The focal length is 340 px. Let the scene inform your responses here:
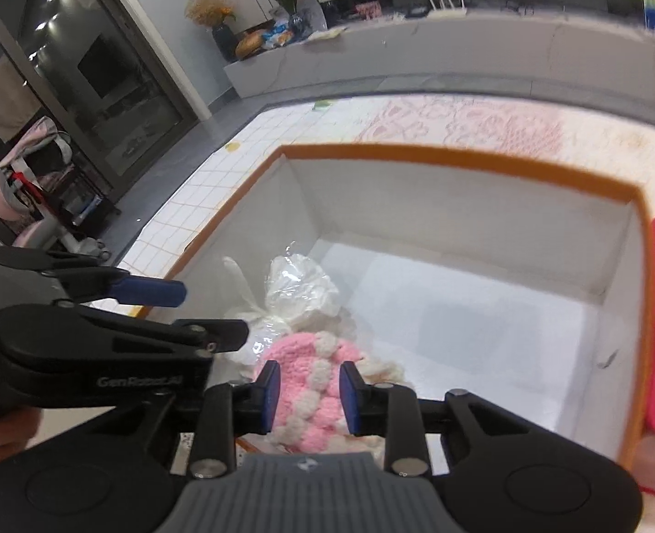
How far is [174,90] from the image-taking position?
90.02 inches

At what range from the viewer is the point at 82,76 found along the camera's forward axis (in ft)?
5.610

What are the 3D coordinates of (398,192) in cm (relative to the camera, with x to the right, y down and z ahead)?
(5.8, -6.1, 27.3)

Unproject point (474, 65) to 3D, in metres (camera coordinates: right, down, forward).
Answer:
(0.738, -1.008, 1.390)

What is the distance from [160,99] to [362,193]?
2.693 meters

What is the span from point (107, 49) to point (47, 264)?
2.686 m

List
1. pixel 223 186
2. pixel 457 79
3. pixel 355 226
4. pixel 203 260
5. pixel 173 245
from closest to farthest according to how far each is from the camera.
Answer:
1. pixel 203 260
2. pixel 355 226
3. pixel 173 245
4. pixel 223 186
5. pixel 457 79

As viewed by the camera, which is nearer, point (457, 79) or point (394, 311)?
point (394, 311)

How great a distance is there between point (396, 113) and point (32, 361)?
0.555m

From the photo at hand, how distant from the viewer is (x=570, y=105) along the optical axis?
105.0cm

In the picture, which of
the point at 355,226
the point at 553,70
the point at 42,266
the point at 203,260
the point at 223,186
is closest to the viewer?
the point at 42,266

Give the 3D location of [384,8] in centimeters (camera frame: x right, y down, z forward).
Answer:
(35.5, -153.5, 160.1)

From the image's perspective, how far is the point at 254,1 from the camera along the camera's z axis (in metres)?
1.883

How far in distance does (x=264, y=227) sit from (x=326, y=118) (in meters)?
0.359

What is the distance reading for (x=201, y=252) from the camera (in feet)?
0.907

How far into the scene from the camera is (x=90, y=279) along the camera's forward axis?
0.173 m

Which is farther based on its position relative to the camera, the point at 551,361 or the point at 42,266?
the point at 551,361

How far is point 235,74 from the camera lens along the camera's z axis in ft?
7.628

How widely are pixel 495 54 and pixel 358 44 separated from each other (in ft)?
2.509

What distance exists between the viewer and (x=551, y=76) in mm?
1173

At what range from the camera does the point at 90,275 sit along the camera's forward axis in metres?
0.172

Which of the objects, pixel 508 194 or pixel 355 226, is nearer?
pixel 508 194

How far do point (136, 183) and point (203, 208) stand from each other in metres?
2.204
